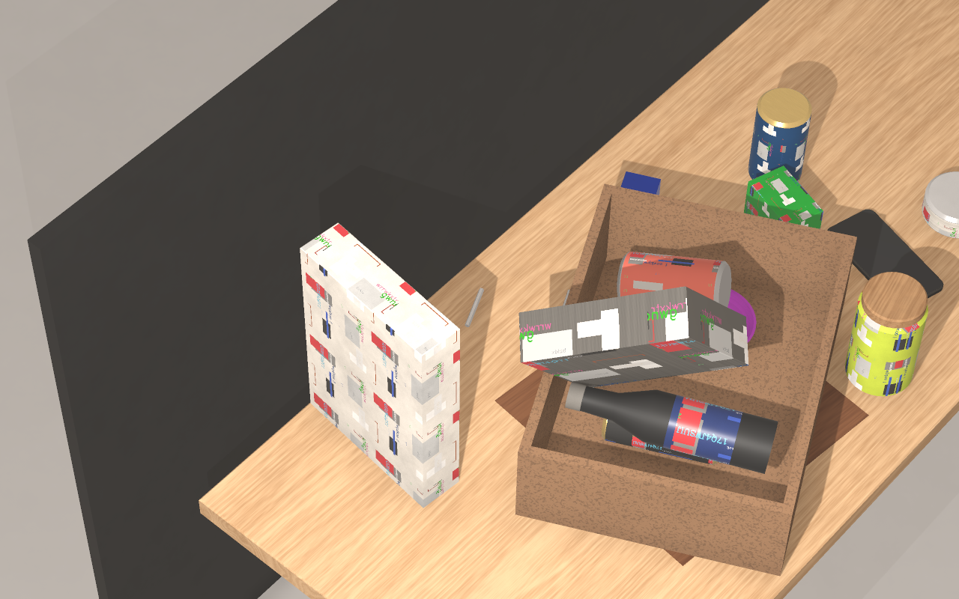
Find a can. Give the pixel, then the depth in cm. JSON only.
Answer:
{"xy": [673, 275], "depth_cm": 290.3}

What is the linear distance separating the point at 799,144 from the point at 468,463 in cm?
58.2

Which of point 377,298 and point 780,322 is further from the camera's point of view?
point 780,322

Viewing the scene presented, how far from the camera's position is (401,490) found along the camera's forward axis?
2.82 metres

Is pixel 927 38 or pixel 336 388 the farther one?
pixel 927 38

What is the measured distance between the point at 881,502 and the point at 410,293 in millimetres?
1254

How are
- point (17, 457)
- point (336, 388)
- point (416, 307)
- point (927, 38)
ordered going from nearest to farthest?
point (416, 307), point (336, 388), point (927, 38), point (17, 457)

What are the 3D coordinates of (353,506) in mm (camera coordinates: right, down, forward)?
(-141, 231, 2805)

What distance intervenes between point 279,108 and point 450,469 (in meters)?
0.46

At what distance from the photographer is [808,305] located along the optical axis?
2.99m

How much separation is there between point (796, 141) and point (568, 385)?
1.385 feet

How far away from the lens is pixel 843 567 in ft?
11.78

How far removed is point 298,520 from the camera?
279.2 cm

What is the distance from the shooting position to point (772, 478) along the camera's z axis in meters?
2.83

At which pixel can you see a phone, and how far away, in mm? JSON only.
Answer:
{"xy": [885, 251], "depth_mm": 3036}

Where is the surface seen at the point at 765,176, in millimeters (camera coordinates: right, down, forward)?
(344, -149, 3033)

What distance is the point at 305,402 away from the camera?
10.940 feet

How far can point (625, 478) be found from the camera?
2.69m

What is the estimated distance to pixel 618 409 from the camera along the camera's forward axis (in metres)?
2.77
